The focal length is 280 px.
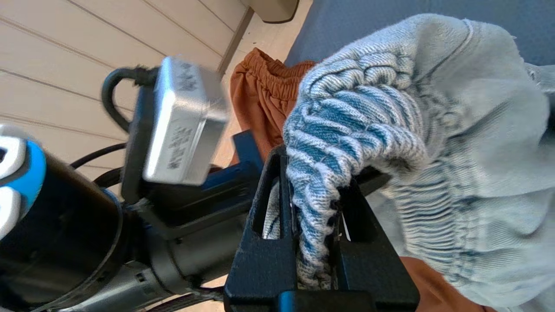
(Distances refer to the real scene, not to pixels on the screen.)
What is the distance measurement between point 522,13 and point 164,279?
48.5 cm

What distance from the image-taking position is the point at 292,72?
486mm

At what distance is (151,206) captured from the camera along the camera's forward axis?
0.151m

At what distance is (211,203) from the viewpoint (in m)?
0.173

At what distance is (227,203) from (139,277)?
79 millimetres

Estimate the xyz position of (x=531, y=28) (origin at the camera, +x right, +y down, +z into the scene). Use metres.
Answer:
(0.308, -0.158, 0.334)

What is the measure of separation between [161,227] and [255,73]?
0.401 m

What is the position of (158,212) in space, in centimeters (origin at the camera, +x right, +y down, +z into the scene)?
(-6.7, 3.1, 15.5)

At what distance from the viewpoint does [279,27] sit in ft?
4.668

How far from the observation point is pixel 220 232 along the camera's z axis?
7.02 inches

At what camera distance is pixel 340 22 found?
478 millimetres

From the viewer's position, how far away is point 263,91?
487 mm

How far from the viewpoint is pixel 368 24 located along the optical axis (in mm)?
445

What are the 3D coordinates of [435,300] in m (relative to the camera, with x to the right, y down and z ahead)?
(0.202, 0.185, 0.355)

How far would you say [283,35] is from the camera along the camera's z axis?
1.400 m
